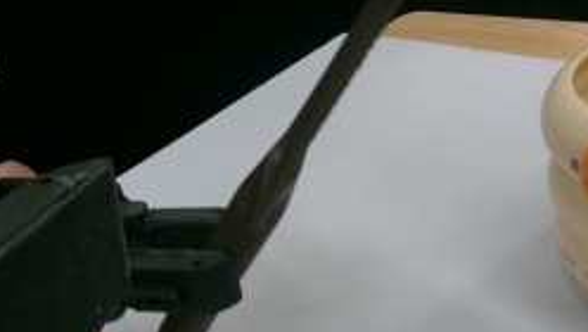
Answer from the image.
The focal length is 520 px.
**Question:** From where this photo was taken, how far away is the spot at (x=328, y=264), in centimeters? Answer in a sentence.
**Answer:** The spot at (x=328, y=264) sits 31.5 cm from the camera.

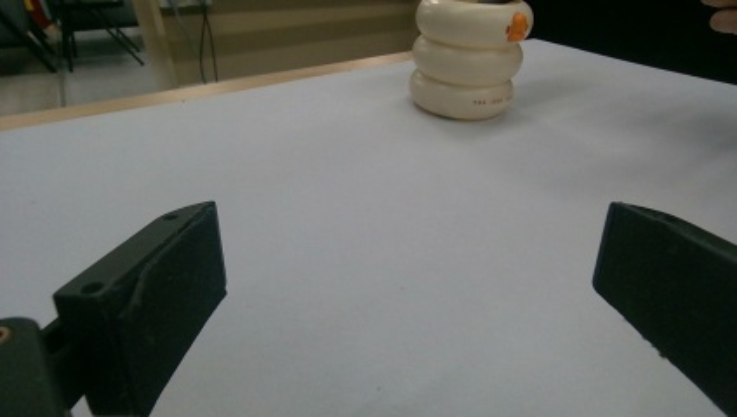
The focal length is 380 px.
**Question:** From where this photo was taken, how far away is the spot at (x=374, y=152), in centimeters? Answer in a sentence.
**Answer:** The spot at (x=374, y=152) sits 30.2 cm from the camera.

